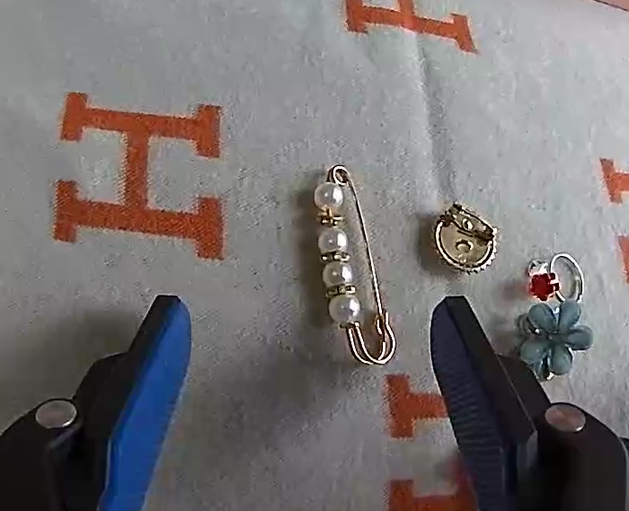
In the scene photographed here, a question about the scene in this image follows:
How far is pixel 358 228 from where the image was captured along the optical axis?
152 millimetres

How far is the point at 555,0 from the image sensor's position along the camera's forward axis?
0.628ft

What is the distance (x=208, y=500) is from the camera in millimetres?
127

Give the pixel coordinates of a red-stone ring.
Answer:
[556, 277]

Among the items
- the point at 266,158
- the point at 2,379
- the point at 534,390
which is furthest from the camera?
the point at 266,158

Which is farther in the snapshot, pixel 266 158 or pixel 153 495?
pixel 266 158

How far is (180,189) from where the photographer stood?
0.14 metres

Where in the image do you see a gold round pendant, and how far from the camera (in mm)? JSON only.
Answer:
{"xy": [465, 238], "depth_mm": 154}

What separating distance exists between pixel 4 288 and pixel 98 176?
0.133 feet

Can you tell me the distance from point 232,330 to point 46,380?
50 mm

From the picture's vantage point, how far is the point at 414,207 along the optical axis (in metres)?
0.16

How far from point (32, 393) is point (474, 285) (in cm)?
12.3

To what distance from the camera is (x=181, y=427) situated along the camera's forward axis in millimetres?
131

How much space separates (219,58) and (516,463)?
0.14 meters

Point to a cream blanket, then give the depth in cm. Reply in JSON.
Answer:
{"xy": [146, 12], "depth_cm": 15.6}

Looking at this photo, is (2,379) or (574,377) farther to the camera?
(574,377)

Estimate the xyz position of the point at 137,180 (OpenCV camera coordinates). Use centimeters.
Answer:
(-4.8, -2.0, 14.3)

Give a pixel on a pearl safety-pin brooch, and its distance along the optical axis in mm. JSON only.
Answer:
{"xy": [352, 272], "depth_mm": 148}

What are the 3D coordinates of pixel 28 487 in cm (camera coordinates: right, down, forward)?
(-4.0, 3.4, 6.6)

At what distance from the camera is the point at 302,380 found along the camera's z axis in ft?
0.46

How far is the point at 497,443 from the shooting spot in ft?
0.27
